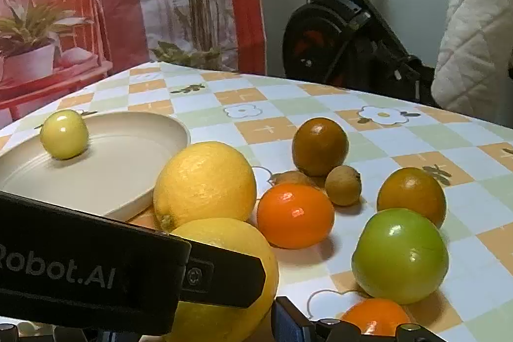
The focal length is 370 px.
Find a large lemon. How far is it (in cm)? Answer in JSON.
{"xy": [209, 179], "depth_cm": 19.8}
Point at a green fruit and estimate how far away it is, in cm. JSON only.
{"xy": [64, 132], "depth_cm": 31.2}
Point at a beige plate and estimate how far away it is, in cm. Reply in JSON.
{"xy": [107, 181], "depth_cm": 28.7}
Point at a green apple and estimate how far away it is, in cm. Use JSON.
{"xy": [400, 257], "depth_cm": 14.8}
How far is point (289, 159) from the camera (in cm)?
29.5
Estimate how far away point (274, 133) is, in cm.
33.8
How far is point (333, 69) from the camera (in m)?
1.15
